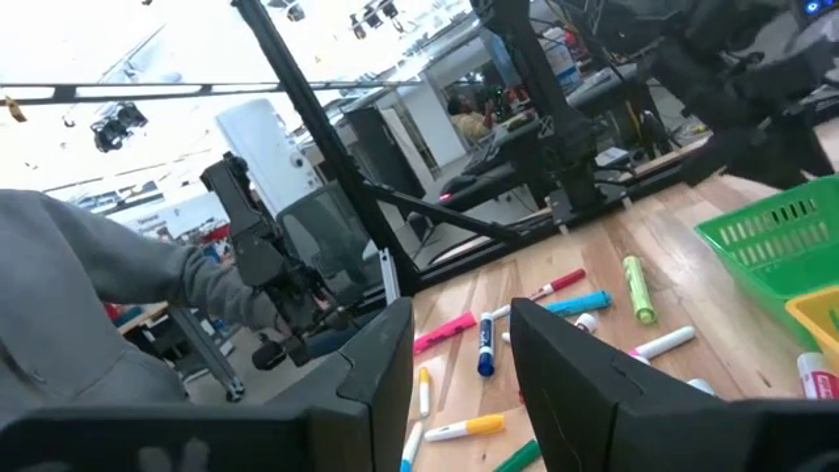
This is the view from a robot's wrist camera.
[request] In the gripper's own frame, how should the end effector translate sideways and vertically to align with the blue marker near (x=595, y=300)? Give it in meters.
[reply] Right by 0.177m and down by 0.168m.
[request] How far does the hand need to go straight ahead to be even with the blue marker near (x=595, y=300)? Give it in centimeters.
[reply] 31.2cm.
